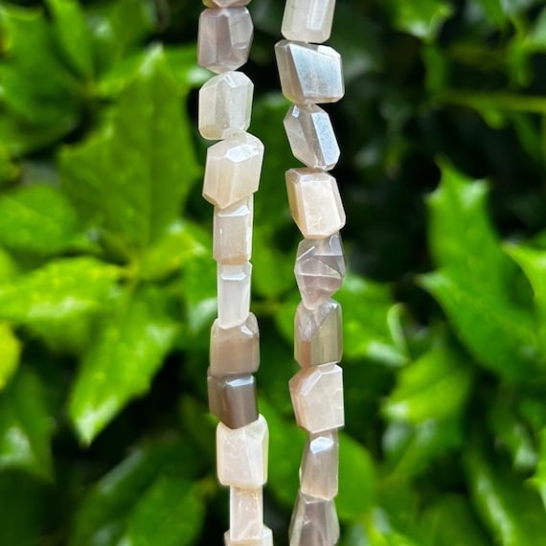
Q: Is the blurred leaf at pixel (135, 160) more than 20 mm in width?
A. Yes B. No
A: A
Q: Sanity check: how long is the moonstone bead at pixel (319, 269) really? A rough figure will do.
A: 13 mm
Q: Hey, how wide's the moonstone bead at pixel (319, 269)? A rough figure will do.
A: 9 mm
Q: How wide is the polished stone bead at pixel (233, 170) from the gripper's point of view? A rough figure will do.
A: 10 mm
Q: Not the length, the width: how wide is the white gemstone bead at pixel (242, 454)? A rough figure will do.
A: 9 mm
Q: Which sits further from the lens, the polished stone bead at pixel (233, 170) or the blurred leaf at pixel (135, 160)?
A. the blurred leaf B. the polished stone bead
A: A
